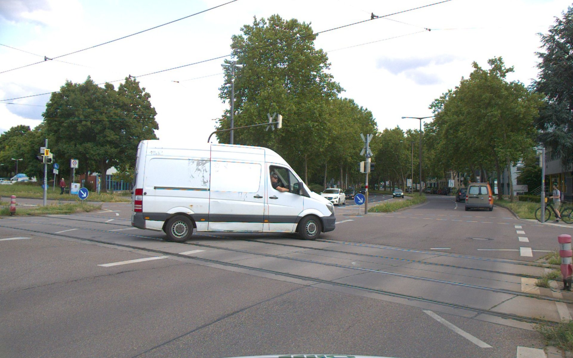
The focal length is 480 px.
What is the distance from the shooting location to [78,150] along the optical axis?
50.0 meters

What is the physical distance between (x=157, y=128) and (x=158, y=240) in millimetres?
48217

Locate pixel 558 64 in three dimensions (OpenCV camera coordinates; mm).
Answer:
(23328, -9305, 42109)

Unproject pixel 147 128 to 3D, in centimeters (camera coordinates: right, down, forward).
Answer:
(-1612, -514, 5411)

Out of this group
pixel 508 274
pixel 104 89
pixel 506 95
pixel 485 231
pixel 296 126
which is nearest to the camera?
pixel 508 274

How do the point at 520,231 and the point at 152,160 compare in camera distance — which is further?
the point at 520,231

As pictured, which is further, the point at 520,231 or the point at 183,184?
the point at 520,231

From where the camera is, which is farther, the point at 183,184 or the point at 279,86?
the point at 279,86

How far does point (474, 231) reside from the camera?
16.8 m

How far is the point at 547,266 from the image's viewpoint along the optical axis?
9.74 metres

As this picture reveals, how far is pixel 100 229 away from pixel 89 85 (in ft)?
135

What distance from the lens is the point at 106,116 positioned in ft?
166

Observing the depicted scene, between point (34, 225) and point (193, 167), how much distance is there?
743cm

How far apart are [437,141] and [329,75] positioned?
33038 mm

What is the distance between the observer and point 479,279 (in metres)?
8.16

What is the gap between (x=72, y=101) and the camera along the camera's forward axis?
49742mm

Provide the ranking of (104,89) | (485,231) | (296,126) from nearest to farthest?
(485,231)
(296,126)
(104,89)

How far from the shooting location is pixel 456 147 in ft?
240

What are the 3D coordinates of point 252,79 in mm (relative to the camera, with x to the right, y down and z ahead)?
(-3851, -9024, 47205)

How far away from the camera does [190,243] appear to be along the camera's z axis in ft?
40.6

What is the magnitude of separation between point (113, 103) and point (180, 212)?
4596 centimetres

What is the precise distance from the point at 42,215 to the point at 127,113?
38.5m

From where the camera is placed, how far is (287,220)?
13470 millimetres
